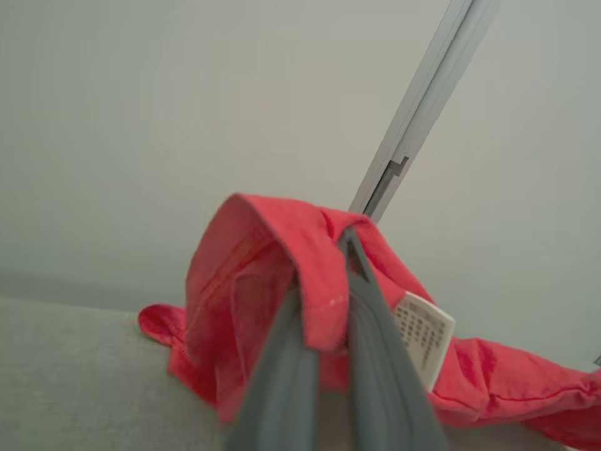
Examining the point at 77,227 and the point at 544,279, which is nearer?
the point at 77,227

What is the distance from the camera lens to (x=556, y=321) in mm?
747

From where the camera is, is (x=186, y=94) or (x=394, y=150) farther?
(x=394, y=150)

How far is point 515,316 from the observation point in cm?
71.2

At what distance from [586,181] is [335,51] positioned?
0.554m

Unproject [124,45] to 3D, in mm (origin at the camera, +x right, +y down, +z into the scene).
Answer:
(-202, -209, 367)

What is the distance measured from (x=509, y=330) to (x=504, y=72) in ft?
2.124

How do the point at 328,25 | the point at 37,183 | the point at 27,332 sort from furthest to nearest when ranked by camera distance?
the point at 37,183 → the point at 328,25 → the point at 27,332

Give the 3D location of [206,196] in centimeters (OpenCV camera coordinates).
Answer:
(-13.6, -4.3, 47.2)

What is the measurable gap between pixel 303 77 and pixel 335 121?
0.242 ft

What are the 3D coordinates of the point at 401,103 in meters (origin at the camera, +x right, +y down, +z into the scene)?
(0.146, -0.178, 0.425)

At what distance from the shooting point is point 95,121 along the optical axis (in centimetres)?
40.8

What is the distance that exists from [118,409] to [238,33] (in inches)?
15.10

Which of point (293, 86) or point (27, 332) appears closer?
point (27, 332)

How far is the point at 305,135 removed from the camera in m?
0.438

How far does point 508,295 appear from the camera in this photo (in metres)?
0.673

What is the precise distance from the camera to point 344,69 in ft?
1.302

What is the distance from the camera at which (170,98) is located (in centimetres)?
40.0

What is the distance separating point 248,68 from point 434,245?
0.441 meters

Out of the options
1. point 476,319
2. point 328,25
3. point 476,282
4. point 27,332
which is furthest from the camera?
point 476,319

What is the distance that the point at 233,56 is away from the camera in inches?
14.98

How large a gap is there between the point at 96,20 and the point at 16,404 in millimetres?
376

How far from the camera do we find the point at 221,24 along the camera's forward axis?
36.2 centimetres
